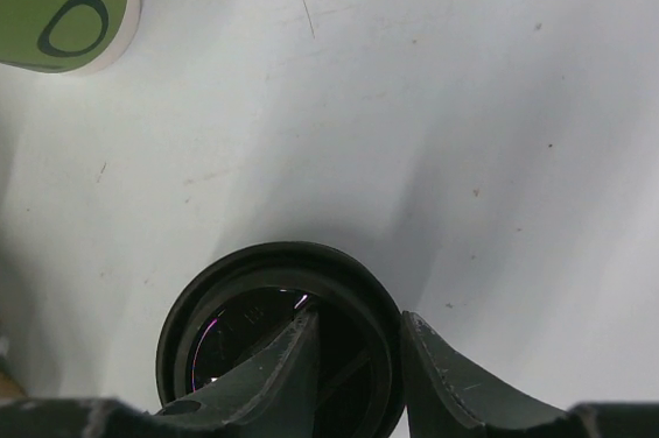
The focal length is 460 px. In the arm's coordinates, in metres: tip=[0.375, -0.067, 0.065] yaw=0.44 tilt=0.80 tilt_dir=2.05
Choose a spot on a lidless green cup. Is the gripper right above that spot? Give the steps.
Lidless green cup: pixel (39, 28)
Where the gripper would land: (359, 318)
Gap right in the picture ≈ -0.100 m
Gap up in the picture ≈ 0.095 m
Picture right, in the arm's axes = (cos(yaw), sin(yaw)) = (cos(0.44), sin(0.44)) = (0.905, 0.426)
Picture up, in the arm's axes = (-sin(yaw), cos(yaw)) = (-0.426, 0.905)
Move = gap right × picture right + gap up × picture up = -0.100 × (0.905, 0.426) + 0.095 × (-0.426, 0.905) = (-0.131, 0.043) m
Target = tip + move = (0.375, -0.067) + (-0.131, 0.043) = (0.244, -0.024) m
Length of the move = √((-0.131)² + 0.043²) = 0.138 m
Lined up (within 0.02 m)? 0.138 ≥ 0.02, so no
